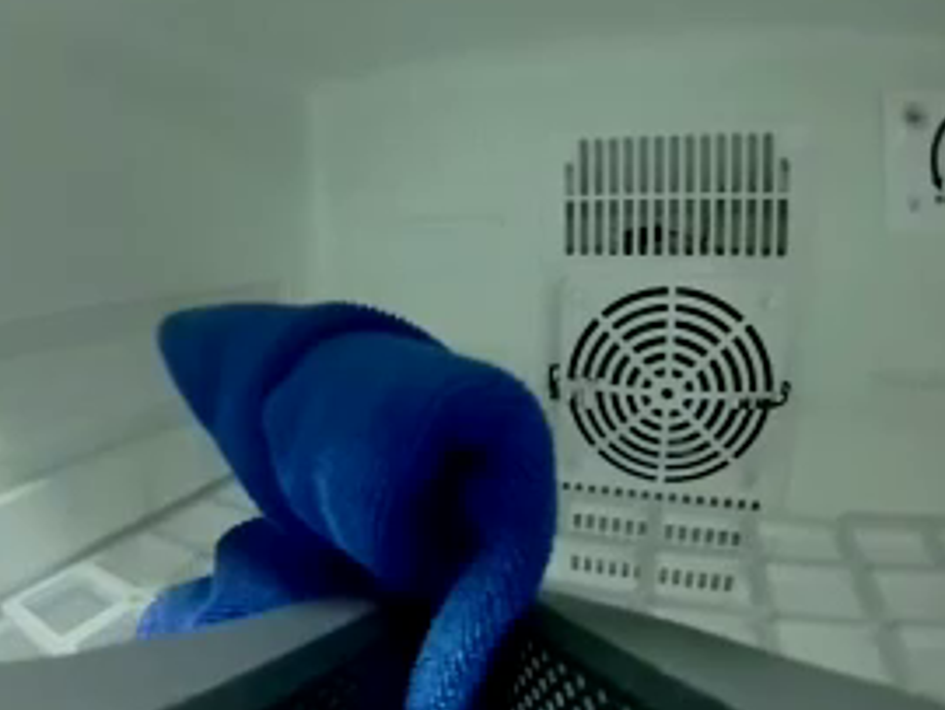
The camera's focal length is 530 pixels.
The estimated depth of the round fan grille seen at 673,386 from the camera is 8 inches.
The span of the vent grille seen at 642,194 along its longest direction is 3 inches.
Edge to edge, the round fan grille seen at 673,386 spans 3 inches.
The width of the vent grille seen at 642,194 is 2 inches.
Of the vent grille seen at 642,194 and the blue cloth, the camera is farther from the vent grille.
